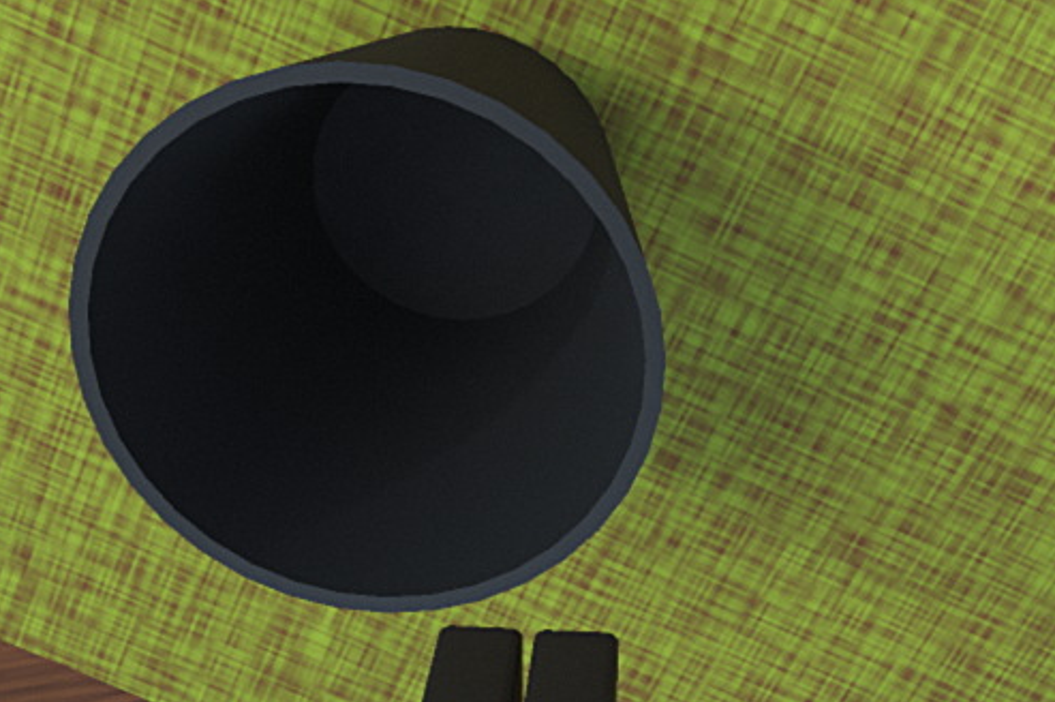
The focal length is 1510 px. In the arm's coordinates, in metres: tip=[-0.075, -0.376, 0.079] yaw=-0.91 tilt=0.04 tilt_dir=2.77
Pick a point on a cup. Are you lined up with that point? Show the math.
Cup: at (375, 322)
Where the gripper would land: (617, 237)
Offset right in the image: about -0.052 m
Offset up in the image: about -0.041 m
Image right, in the arm's axes = (cos(yaw), sin(yaw)) = (cos(-0.91), sin(-0.91)) = (0.614, -0.790)
Image up, in the arm's axes = (-sin(yaw), cos(yaw)) = (0.790, 0.614)
Move = offset right * image right + offset up * image up = -0.052 * (0.614, -0.790) + (-0.041) * (0.790, 0.614) = (-0.064, 0.016) m
Target = tip + move = (-0.075, -0.376) + (-0.064, 0.016) = (-0.139, -0.360) m
Distance to move = sqrt((-0.064)^2 + 0.016^2) = 0.066 m
Lined up (within 0.02 m)? 0.066 >= 0.02, so no
